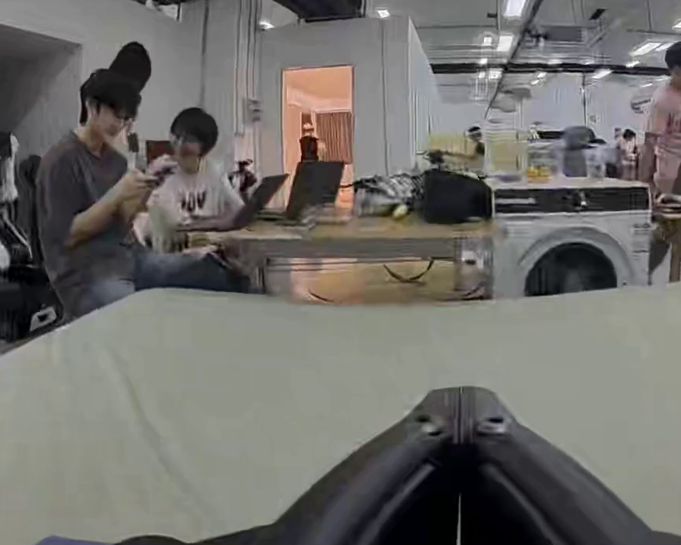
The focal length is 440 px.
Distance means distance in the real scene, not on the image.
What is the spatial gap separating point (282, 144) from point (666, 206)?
5.869 metres

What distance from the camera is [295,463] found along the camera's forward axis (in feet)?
1.836

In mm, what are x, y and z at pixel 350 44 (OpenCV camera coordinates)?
(32, -3342, 6029)

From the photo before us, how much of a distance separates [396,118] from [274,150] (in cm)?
188.8

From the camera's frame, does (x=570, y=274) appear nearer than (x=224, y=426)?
No

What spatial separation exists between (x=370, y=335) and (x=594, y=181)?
3.413 ft

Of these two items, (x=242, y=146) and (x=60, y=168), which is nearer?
(x=60, y=168)

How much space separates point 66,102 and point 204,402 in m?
5.018

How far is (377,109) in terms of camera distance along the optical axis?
619.6 centimetres

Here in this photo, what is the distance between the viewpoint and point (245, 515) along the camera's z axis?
1.522 feet

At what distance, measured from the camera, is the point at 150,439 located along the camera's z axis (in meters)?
0.605

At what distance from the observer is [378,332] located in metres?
1.006

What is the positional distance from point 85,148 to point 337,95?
536.3 centimetres

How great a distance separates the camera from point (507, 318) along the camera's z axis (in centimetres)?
101.4

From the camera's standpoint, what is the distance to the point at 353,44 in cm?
602.8

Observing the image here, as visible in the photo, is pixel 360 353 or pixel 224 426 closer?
pixel 224 426

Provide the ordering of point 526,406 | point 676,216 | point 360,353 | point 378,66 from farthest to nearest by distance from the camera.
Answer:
1. point 378,66
2. point 676,216
3. point 360,353
4. point 526,406

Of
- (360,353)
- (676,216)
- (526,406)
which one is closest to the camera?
(526,406)

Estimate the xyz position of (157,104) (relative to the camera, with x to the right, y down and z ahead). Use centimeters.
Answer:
(-250.2, -205.8, 536.6)

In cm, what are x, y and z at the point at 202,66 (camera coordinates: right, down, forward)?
(-212.6, -282.0, 585.5)

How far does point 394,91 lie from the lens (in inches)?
241.31

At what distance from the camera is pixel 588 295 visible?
3.624 feet

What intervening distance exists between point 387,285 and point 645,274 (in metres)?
1.032
